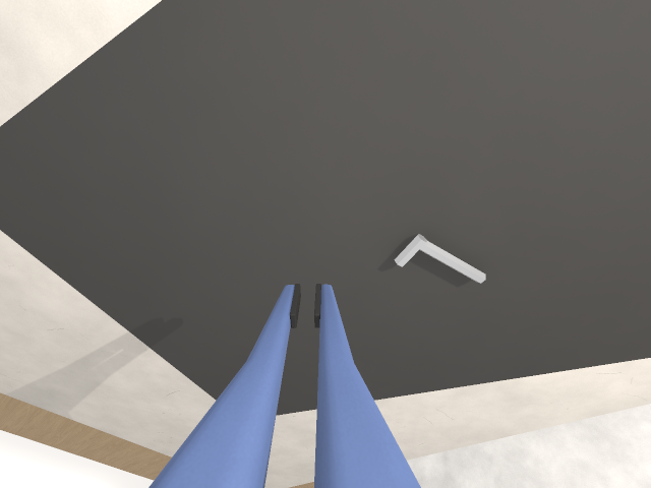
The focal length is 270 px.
Which is closest to the camera between the spot at pixel (610, 416) and the hex key at (440, 255)?
Answer: the hex key at (440, 255)
Which is closest to the camera between the spot at pixel (311, 451) and the spot at pixel (263, 245)?
Answer: the spot at pixel (263, 245)
Which is closest to the camera between the spot at pixel (422, 275) and the spot at pixel (87, 339)?
Answer: the spot at pixel (422, 275)
